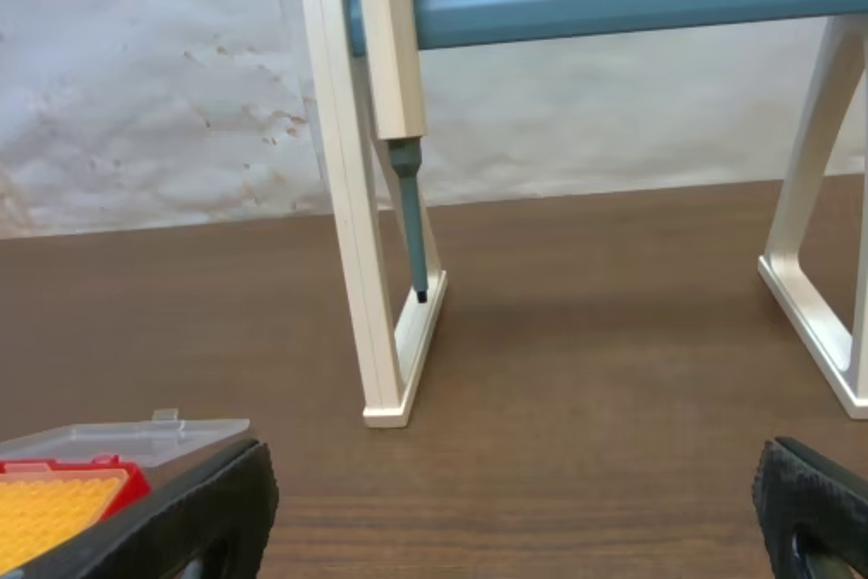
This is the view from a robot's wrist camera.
Looking at this frame, how far are the fingertips from the blue cloth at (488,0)?
a. 12.9 centimetres b. 24.1 centimetres c. 45.0 centimetres
b
